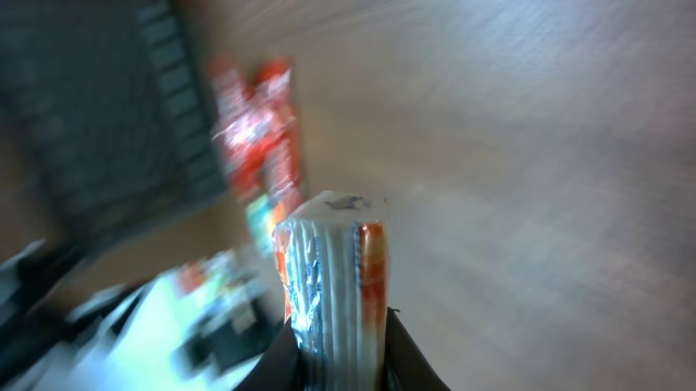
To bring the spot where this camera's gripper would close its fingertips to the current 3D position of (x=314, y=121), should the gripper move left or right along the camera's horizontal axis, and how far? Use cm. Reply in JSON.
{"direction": "left", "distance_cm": 2.6}

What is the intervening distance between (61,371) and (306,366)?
44.8cm

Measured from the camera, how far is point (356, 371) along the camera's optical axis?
7.0 centimetres

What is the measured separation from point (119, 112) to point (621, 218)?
587 millimetres

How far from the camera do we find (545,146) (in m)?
0.139

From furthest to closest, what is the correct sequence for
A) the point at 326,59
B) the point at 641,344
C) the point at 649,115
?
the point at 326,59 > the point at 641,344 > the point at 649,115

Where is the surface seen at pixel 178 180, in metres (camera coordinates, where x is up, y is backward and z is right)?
(0.023, -0.588, -0.277)

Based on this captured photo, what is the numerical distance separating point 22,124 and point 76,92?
0.074m

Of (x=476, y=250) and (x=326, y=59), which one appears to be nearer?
(x=476, y=250)

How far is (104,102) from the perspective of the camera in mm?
494

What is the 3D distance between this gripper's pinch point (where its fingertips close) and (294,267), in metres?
0.033

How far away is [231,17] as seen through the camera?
413 millimetres

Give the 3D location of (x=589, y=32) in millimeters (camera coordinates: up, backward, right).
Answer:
(53, -114, 80)

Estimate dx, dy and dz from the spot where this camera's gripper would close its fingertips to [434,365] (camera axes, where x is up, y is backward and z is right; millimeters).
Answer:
(-96, -174, 69)

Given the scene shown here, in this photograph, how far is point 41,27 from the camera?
0.433 m

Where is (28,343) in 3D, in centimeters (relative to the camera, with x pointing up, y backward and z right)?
(-14.6, -34.2, -30.9)

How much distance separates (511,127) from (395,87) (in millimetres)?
77

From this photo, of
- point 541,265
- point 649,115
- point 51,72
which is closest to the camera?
point 649,115

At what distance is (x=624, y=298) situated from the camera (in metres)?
0.131

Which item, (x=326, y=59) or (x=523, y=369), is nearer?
(x=523, y=369)

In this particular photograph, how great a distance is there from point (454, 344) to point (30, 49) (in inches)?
22.66

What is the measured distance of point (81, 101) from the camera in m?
0.476

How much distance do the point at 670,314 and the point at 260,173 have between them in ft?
1.296

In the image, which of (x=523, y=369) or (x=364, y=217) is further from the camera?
(x=523, y=369)

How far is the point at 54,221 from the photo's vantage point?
1.637 ft

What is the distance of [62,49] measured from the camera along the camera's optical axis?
451mm

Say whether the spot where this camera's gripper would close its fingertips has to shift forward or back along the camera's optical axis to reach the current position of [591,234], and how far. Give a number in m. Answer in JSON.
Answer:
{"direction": "forward", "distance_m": 0.040}
